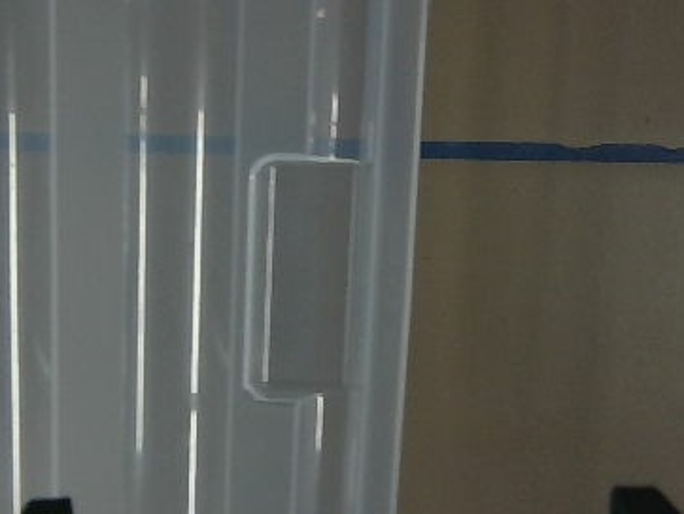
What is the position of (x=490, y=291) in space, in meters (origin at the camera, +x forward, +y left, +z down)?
(0.507, -0.083, 0.019)

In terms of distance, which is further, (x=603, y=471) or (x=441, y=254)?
(x=603, y=471)

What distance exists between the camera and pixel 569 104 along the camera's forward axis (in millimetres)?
486

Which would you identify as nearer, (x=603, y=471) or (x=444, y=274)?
(x=444, y=274)

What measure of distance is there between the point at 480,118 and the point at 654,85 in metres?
0.10

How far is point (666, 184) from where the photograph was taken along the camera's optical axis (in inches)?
19.75

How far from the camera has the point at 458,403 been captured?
52.1 cm

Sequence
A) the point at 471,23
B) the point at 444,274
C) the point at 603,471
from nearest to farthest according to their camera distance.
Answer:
the point at 471,23 → the point at 444,274 → the point at 603,471

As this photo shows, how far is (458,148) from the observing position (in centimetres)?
48.5

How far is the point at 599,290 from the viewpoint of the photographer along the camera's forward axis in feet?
1.68

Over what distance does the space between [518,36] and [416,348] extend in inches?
7.16

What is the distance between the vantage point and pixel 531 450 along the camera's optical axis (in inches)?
20.94

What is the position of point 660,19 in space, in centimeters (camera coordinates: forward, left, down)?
(47.9, -17.1, -12.8)

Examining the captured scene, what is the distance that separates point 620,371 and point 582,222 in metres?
0.09

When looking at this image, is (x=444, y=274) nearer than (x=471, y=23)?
No

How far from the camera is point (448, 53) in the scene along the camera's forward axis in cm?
47.2

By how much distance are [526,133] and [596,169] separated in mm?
45

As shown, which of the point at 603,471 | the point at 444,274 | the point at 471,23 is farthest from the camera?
the point at 603,471

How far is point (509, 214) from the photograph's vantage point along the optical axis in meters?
0.50

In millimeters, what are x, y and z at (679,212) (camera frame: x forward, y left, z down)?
(506, -188, -25)

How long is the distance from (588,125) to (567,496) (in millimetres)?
219

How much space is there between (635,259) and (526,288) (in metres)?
0.06

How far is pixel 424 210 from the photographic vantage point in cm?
49.2
